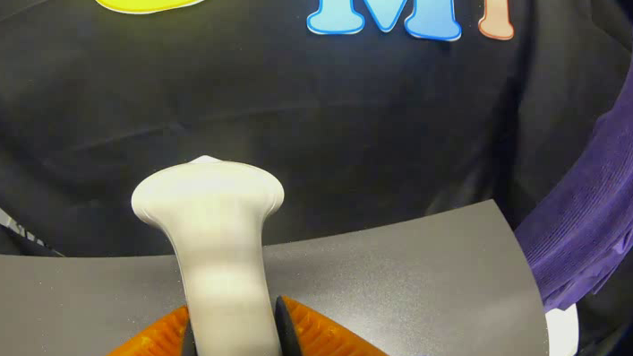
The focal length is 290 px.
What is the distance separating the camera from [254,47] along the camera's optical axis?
0.49 meters

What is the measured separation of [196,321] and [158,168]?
22.34 inches

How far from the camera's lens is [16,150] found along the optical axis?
14.63 inches

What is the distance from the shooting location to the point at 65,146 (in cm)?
43.7

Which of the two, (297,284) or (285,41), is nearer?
(297,284)

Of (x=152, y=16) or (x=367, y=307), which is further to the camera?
(x=152, y=16)

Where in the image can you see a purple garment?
(606, 199)

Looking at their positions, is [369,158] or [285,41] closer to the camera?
[285,41]

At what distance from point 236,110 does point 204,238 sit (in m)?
0.49

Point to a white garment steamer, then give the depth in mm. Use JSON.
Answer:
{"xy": [218, 271], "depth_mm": 118}

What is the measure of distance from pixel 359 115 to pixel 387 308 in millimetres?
550

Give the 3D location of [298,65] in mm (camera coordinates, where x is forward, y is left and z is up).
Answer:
(544, 25, 255)

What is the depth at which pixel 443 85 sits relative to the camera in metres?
0.66

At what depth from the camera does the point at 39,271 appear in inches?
5.23

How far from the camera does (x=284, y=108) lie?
0.60 m

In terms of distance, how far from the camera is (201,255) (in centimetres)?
12.1

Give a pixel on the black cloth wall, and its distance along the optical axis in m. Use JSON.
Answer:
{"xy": [217, 91], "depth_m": 0.520}

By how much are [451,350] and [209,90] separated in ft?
1.87

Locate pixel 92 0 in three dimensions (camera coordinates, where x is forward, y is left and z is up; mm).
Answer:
(292, 340, 354)

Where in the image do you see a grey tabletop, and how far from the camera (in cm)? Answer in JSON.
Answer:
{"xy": [423, 280], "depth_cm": 19.1}

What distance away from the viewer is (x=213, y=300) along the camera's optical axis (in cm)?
10.8
